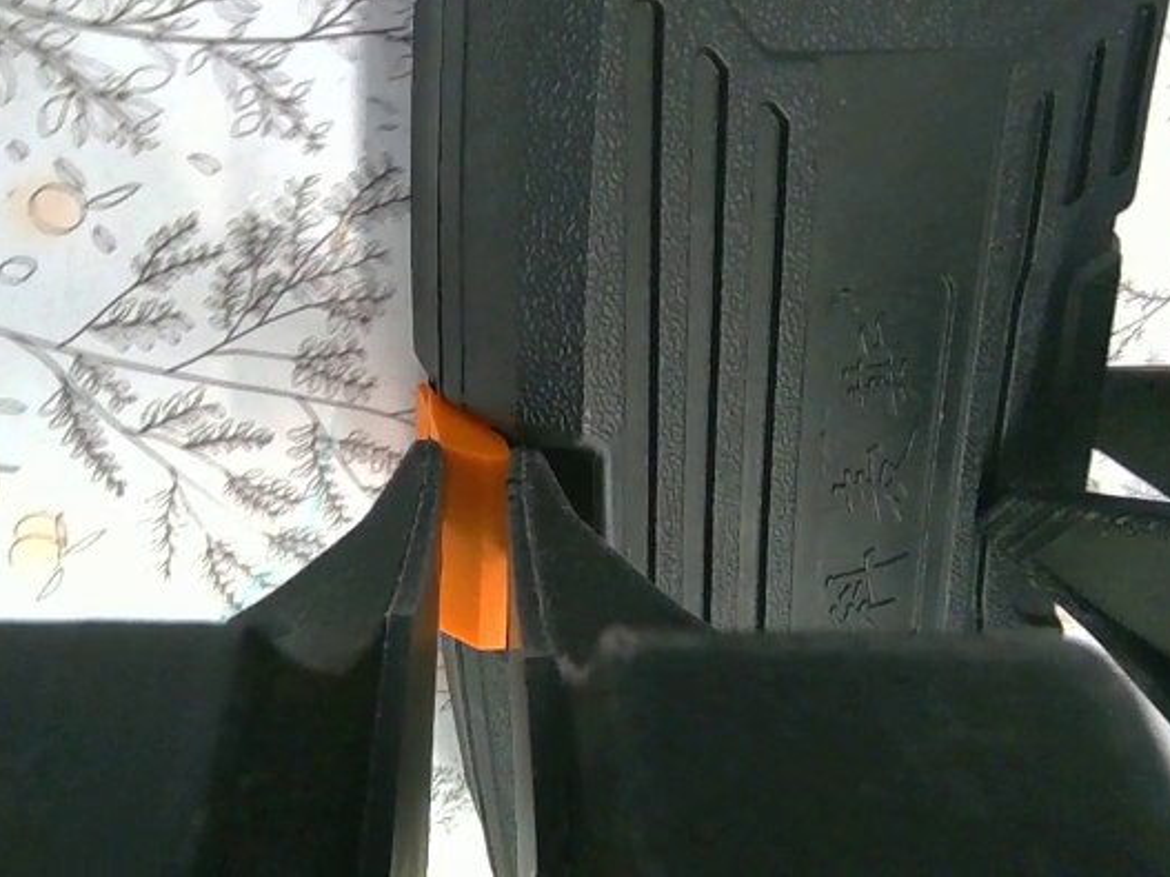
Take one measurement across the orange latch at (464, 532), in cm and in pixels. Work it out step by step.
Actual size ≈ 4.1 cm
Edges: (464, 411), (464, 642)
Size in pixels = 642 - 411 = 231 px
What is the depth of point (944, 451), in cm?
17.0
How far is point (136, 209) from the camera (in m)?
0.16
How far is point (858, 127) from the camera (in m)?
0.14
